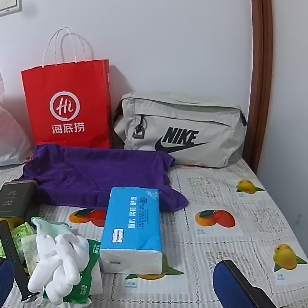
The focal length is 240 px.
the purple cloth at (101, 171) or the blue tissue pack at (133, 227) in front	the blue tissue pack
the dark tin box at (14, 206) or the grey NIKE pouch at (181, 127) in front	the dark tin box
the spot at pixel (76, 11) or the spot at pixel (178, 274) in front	the spot at pixel (178, 274)
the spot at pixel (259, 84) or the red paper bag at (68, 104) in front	the red paper bag at (68, 104)
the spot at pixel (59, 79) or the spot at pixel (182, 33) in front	the spot at pixel (59, 79)
